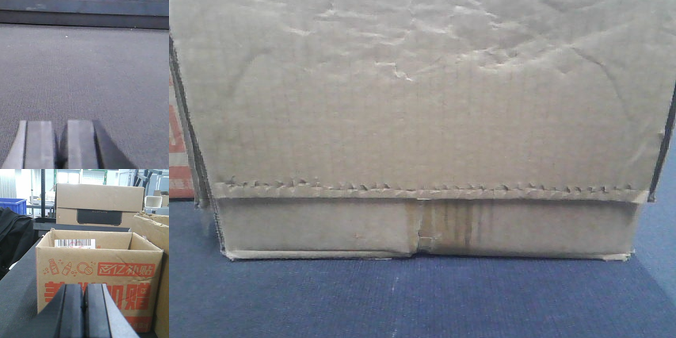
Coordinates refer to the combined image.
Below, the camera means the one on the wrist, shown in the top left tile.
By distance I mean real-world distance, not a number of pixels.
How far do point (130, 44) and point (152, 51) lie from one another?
0.062 metres

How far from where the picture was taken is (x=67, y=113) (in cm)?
45.8

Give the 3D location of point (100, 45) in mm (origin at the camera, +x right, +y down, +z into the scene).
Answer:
(39, -96, 768)

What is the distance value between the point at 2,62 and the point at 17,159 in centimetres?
56.7

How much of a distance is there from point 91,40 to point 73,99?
337 mm

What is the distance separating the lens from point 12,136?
39.6 centimetres

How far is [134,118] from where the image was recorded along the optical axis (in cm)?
45.8

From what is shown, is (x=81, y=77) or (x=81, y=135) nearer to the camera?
(x=81, y=135)

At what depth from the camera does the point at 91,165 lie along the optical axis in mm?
89

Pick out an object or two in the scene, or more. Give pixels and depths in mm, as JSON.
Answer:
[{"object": "bench", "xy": [139, 81], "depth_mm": 577}]

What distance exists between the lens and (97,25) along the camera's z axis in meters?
0.940

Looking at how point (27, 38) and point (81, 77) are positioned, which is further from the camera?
point (27, 38)

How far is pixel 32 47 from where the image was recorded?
0.731 m

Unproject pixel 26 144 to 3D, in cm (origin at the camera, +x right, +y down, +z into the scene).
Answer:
(-1.8, 1.9, 9.7)

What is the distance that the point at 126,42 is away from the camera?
80.5cm

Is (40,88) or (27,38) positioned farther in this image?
(27,38)

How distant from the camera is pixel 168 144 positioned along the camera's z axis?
0.405 metres

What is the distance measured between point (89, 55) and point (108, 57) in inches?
1.67
